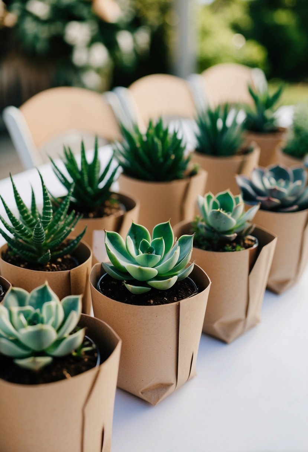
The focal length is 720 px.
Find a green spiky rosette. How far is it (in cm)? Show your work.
Pixel: (148, 257)
Endpoints: (102, 263), (190, 257)
Span in pixels = sqrt((190 - 102)^2 + (263 - 257)^2) = 88 px
Actual span: about 7.2 cm
Depth = focal length * actual span / span in pixels = 720 * 7.2 / 88 = 58.9 cm
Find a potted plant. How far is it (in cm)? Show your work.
Pixel: (151, 308)
Endpoints: (143, 227), (162, 399)
Span in pixels = sqrt((162 - 143)^2 + (399 - 227)^2) = 173 px
Actual span: about 13.9 cm
Depth = focal length * actual span / span in pixels = 720 * 13.9 / 173 = 57.8 cm
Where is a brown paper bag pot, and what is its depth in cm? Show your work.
Pixel: (155, 338)
Endpoints: (98, 264), (161, 399)
Span in pixels = sqrt((161 - 98)^2 + (399 - 264)^2) = 149 px
Actual span: about 11.8 cm
Depth = focal length * actual span / span in pixels = 720 * 11.8 / 149 = 57.0 cm
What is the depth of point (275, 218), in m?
0.714
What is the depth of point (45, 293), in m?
0.523
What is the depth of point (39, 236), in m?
0.607
